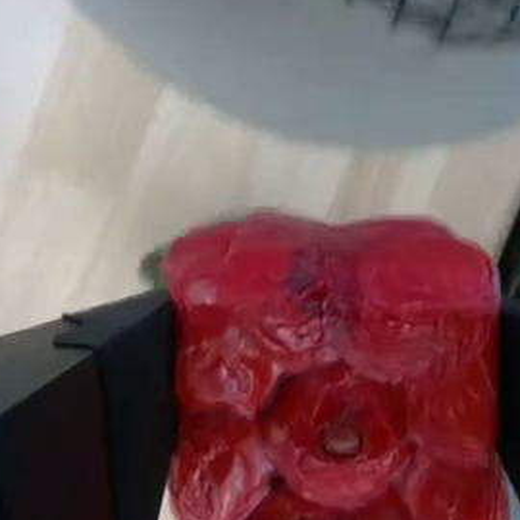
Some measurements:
1. Edge to edge, how wide is the red fruit @ (330,418)?
(A) 2.3 centimetres
(B) 9.8 centimetres
(C) 6.1 centimetres
(D) 3.7 centimetres
(A) 2.3 centimetres
